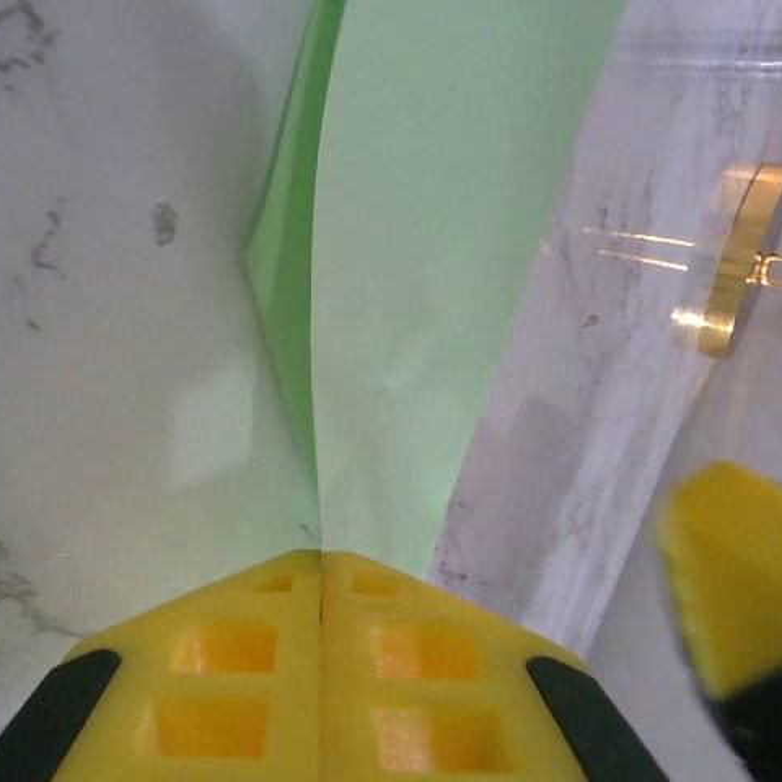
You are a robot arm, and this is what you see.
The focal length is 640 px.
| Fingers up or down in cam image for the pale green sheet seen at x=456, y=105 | Up |
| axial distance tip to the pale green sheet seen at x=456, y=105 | 64 millimeters |
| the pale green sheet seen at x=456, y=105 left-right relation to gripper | Right |
